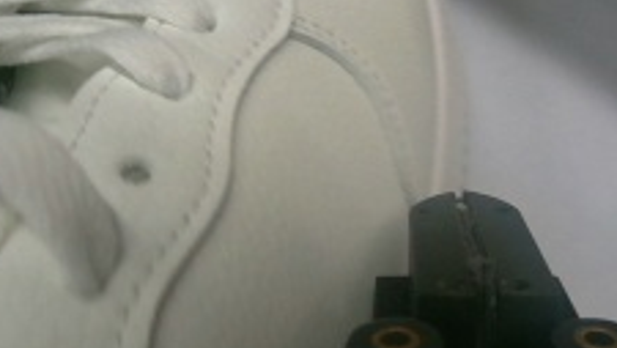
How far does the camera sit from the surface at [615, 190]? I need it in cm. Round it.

14

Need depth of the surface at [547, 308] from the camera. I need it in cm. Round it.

7

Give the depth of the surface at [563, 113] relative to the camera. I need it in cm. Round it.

15

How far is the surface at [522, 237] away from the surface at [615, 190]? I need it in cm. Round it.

7

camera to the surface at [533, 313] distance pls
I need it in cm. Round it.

7

